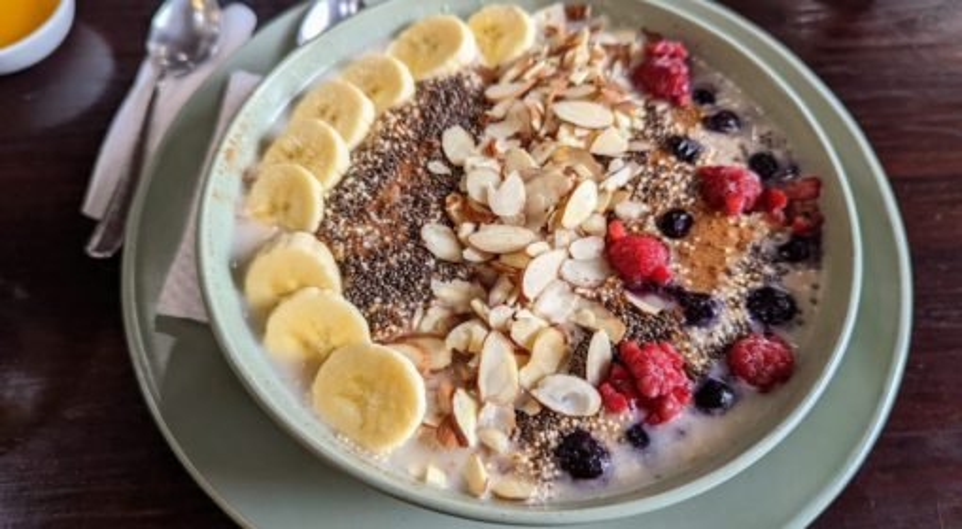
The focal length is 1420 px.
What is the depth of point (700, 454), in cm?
41.5
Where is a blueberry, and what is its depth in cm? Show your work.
Location: (583, 456)
Edge pixels: (558, 444), (607, 467)
Size in pixels = sqrt((607 - 558)^2 + (467 - 444)^2) = 54 px
Physical size ≈ 1.6 cm
Depth = focal length * physical size / size in pixels = 1420 * 1.6 / 54 = 42.1 cm
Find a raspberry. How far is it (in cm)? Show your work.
Location: (762, 361)
Edge pixels: (728, 354), (792, 367)
Size in pixels = sqrt((792 - 728)^2 + (367 - 354)^2) = 65 px
Physical size ≈ 2.0 cm
Depth = focal length * physical size / size in pixels = 1420 * 2.0 / 65 = 43.7 cm
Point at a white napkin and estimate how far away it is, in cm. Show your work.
Location: (186, 259)
Edge pixels: (174, 316), (239, 72)
Size in pixels = sqrt((239 - 174)^2 + (316 - 72)^2) = 253 px
Physical size ≈ 8.0 cm
Depth = focal length * physical size / size in pixels = 1420 * 8.0 / 253 = 44.9 cm
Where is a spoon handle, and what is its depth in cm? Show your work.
Location: (123, 187)
Edge pixels: (101, 257), (163, 74)
Size in pixels = sqrt((163 - 101)^2 + (257 - 74)^2) = 193 px
Physical size ≈ 6.5 cm
Depth = focal length * physical size / size in pixels = 1420 * 6.5 / 193 = 47.8 cm
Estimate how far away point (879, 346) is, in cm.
44.7
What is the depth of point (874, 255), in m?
0.47
